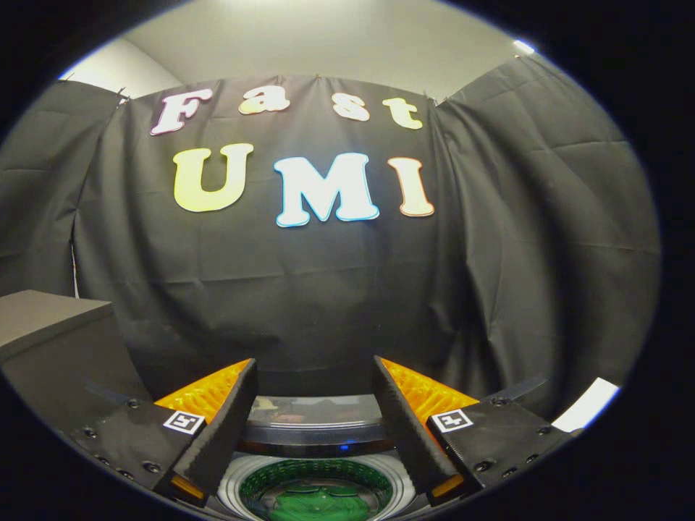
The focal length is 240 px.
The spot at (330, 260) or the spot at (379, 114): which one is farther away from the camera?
The spot at (379, 114).
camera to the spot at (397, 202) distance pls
~0.868m.
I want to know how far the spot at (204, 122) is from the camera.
~0.701m.
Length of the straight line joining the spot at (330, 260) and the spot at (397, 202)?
~0.366m.
